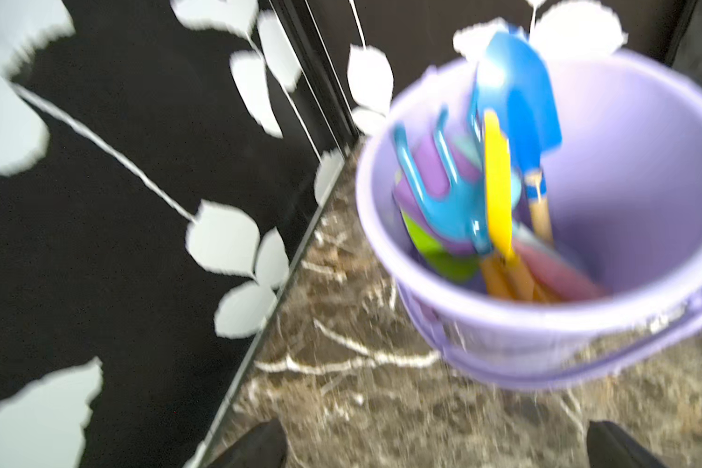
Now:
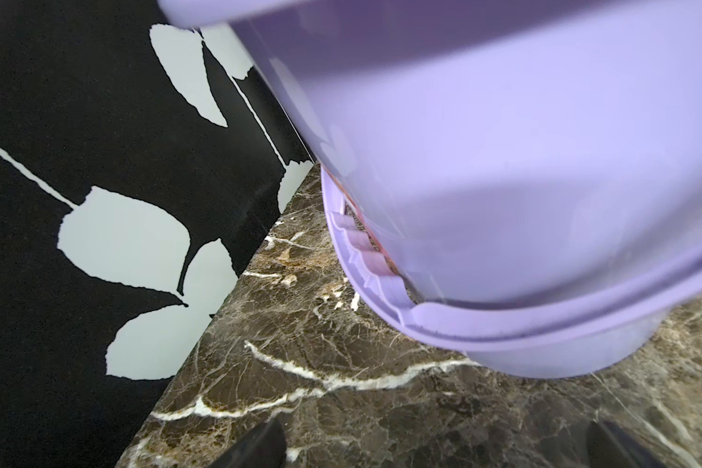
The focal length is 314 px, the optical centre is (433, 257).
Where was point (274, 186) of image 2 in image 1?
[311, 178]
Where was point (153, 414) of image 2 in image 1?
[256, 364]
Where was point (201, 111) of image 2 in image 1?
[265, 126]
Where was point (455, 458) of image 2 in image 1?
[457, 410]
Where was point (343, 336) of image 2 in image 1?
[385, 328]
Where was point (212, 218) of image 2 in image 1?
[272, 214]
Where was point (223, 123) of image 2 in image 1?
[279, 134]
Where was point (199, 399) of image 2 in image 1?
[288, 357]
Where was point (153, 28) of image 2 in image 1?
[234, 61]
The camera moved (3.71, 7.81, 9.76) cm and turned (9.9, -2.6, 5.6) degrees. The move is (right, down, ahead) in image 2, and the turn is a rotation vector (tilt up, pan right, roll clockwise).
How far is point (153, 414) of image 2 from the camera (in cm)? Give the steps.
In image 1: (256, 364)
Lens distortion: small, but non-square pixels can throw off triangulation
Depth by eye: about 21.9 cm
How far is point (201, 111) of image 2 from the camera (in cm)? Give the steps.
In image 1: (265, 126)
Lens distortion: small, but non-square pixels can throw off triangulation
Depth by eye: about 32.4 cm
